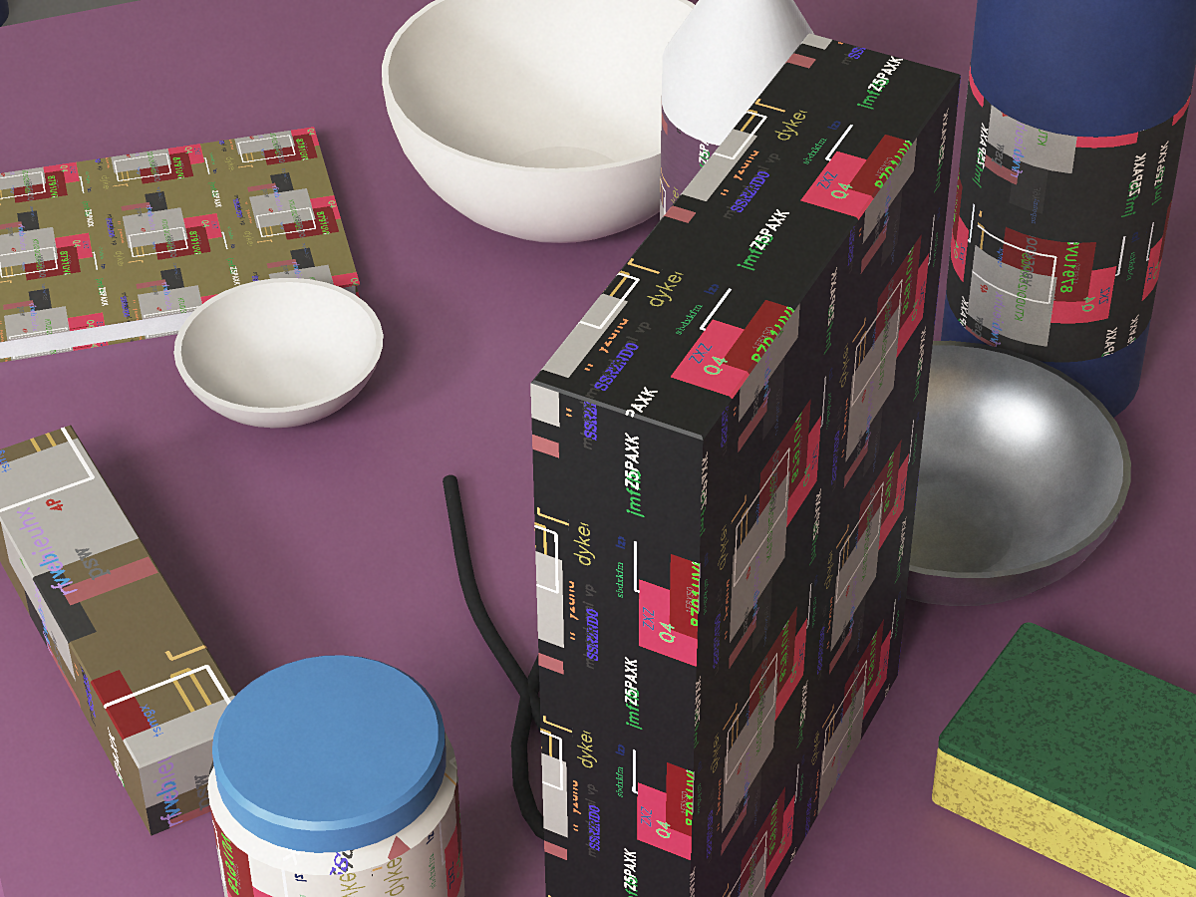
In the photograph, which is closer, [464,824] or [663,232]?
[663,232]

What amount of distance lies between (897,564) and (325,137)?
44.9cm

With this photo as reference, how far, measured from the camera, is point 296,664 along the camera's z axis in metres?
0.88

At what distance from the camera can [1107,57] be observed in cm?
100.2

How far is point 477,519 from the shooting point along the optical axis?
109.5 cm

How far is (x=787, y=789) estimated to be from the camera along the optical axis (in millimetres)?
922

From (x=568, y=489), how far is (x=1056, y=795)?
10.90 inches

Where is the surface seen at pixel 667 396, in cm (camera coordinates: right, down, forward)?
(1.9, -1.4, 72.5)

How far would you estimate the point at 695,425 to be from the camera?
0.72 m

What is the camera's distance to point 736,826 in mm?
873

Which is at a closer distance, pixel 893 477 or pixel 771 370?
pixel 771 370

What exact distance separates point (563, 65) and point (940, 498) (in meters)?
0.32

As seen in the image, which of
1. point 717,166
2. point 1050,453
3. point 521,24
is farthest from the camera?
point 521,24

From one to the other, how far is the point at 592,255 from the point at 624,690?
0.46 meters

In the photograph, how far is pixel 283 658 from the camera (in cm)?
103.8

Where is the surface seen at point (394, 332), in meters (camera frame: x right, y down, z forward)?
(-0.091, -0.052, 1.184)

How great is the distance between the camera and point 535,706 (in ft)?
3.32
